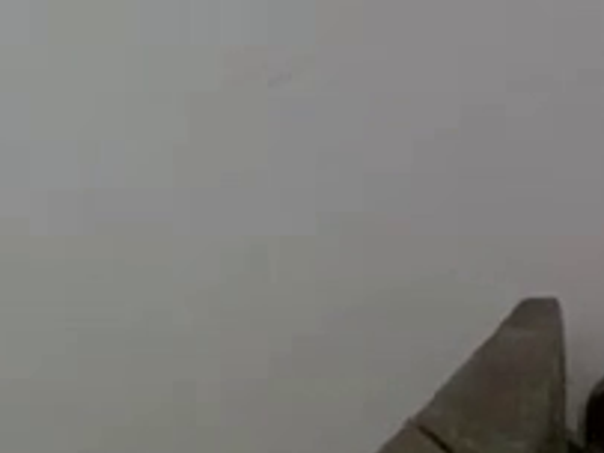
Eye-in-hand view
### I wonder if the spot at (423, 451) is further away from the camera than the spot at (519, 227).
No.

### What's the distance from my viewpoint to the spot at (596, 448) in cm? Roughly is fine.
9 cm.

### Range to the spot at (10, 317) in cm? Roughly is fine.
12 cm.

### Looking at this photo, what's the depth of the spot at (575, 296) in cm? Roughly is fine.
11 cm.

